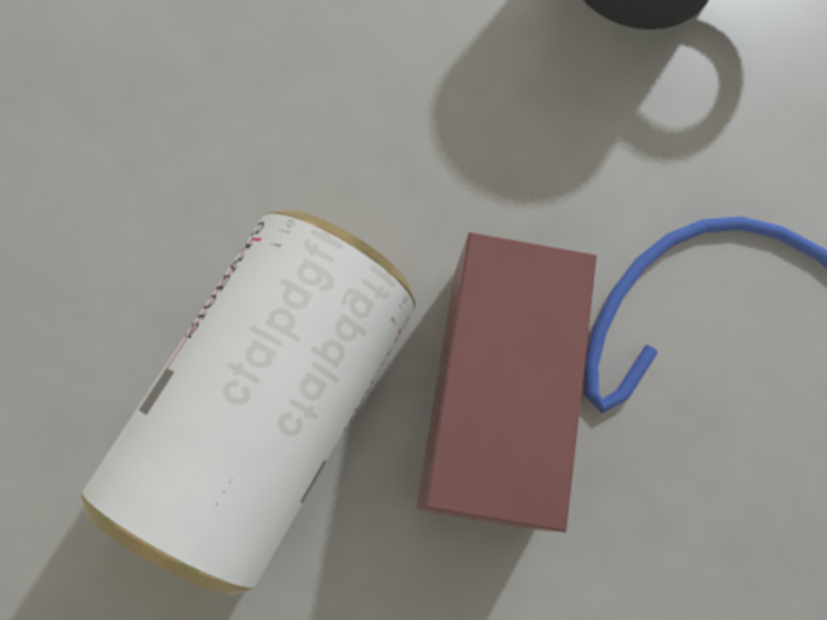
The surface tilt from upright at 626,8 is 0 deg.
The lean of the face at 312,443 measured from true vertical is 33 deg.
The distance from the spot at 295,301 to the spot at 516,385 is 8.1 cm.
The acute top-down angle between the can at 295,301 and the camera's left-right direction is 61 deg.
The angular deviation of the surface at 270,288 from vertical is 75 deg.
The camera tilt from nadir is 15 deg.
